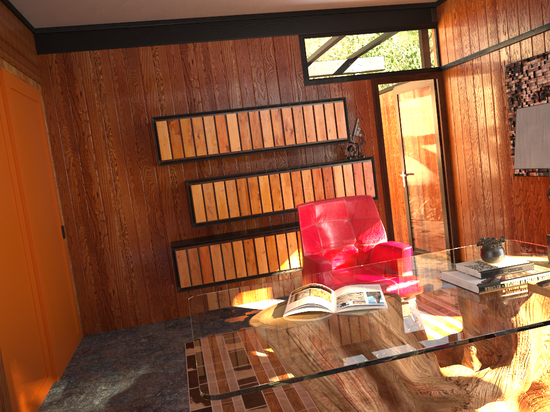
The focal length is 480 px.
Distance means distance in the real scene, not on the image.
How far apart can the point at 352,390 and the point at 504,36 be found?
3151mm

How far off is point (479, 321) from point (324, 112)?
8.99 ft

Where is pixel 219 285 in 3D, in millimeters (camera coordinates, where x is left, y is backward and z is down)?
(498, -4307, 721)

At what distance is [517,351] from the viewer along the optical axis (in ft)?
6.73

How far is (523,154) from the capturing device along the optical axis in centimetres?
214

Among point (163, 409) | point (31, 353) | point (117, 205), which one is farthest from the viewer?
point (117, 205)

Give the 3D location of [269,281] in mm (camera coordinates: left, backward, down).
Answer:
(52, -4402, 697)

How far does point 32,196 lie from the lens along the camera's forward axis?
3.26 meters

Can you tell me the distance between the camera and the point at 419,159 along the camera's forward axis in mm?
5081

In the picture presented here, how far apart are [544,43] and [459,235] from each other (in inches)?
78.7

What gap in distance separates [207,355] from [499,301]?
3.63 feet

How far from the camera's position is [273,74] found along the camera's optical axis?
14.1ft

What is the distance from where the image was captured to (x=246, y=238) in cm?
404

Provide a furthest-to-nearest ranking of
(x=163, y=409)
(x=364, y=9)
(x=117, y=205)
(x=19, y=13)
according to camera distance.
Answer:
(x=364, y=9) → (x=117, y=205) → (x=19, y=13) → (x=163, y=409)

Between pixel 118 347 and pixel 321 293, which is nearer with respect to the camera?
pixel 321 293

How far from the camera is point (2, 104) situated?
117 inches

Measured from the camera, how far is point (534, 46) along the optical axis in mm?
3466

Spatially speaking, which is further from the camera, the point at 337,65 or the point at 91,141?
the point at 337,65

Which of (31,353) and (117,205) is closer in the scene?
(31,353)

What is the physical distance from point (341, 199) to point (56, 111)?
246cm

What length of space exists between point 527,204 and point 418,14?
2.07 metres

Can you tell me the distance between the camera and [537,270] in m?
2.01

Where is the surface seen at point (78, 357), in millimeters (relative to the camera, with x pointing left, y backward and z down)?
(1478, -3586, 1142)
